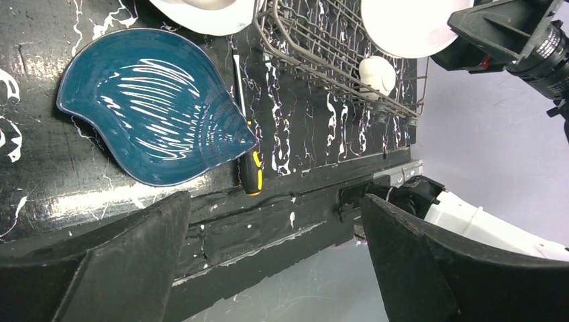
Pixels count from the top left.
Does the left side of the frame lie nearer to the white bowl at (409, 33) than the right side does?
no
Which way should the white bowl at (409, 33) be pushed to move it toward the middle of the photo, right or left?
left
